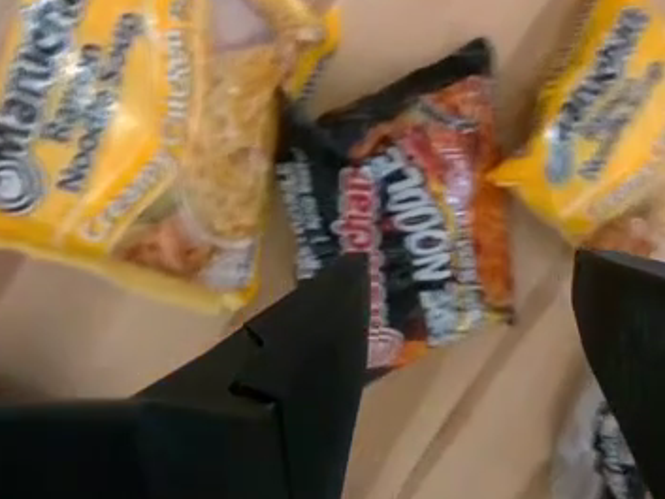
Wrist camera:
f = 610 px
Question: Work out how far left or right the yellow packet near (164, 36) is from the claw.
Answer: left 100 millimeters

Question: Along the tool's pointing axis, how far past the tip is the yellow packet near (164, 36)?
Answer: roughly 124 millimeters

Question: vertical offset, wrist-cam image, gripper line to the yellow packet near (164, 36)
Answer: up 27 millimeters

